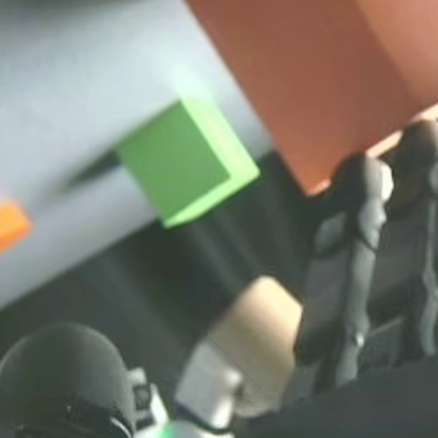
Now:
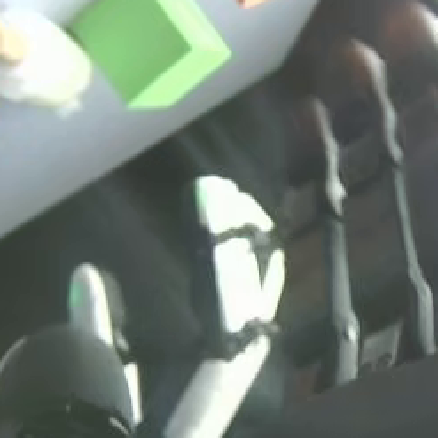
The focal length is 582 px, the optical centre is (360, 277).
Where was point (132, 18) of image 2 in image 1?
[175, 145]
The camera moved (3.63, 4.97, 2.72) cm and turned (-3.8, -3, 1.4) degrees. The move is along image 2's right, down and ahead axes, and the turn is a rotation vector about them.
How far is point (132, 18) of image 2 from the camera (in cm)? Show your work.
Same point in image 1: (175, 145)
Lens distortion: small
With the camera's turn undone = (175, 145) rotated by (3.8, 3, -1.4) degrees = (202, 110)
Disparity in y = 110 - 18 = 92 px
Pixels from centre = 110 - 277 = -167 px
Depth = (focal length * move down - pixels from centre * move ahead) / disparity = (582 * 4.97 - (-167) * 2.72) / 92 = (2892.54 - (-454.24)) / 92 = 3346.78 / 92 = 36.4 cm
